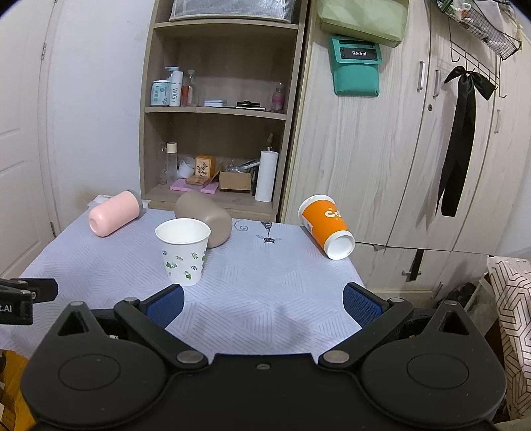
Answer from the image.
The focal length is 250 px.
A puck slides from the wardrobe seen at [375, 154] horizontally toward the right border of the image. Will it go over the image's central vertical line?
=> no
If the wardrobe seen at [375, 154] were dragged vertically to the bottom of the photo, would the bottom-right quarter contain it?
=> yes
